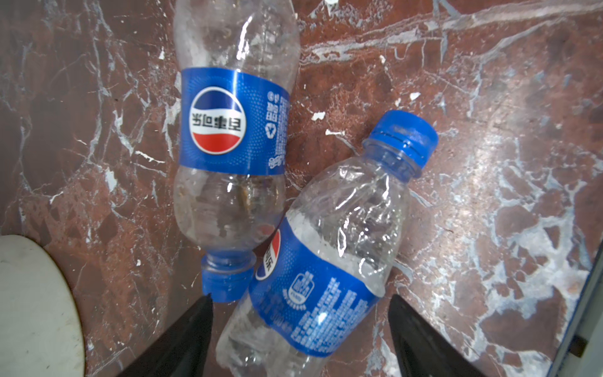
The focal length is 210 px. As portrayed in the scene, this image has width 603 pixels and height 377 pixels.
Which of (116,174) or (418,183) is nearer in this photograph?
(418,183)

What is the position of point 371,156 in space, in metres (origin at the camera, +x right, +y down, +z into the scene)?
(0.034, -0.014, 0.103)

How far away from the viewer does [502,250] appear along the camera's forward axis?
111mm

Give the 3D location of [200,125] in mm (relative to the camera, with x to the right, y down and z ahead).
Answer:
(-44, -26, 94)

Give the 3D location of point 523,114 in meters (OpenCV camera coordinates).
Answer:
(0.111, -0.034, 0.105)

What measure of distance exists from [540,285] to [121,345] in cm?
33.4

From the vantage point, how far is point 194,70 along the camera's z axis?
9.3 centimetres

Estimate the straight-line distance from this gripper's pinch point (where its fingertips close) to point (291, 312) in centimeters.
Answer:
0.6

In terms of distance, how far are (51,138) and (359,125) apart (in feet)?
1.041

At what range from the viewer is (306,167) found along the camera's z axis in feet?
0.461

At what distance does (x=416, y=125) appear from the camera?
0.096 meters

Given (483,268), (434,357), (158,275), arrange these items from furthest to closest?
(158,275), (483,268), (434,357)

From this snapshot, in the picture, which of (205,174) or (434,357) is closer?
(434,357)

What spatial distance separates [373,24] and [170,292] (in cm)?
24.4

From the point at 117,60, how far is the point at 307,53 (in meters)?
0.177

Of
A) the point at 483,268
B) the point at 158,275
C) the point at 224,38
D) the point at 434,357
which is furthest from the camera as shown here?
the point at 158,275

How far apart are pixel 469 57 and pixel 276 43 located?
0.329 ft

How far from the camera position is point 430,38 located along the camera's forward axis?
115 millimetres

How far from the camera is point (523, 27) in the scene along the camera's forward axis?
103 millimetres

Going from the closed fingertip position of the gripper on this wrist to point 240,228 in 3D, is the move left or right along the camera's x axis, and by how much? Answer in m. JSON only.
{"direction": "left", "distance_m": 0.030}

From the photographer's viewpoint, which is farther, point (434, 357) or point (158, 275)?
point (158, 275)

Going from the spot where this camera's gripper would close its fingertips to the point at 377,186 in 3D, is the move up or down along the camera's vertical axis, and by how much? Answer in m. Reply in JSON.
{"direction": "up", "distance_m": 0.051}

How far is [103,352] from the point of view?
8.65 inches

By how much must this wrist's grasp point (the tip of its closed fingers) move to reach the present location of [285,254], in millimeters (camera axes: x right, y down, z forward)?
(-7, -20, 8)

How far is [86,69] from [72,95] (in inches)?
1.25

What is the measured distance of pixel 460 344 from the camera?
119 mm

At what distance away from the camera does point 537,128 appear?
0.340ft
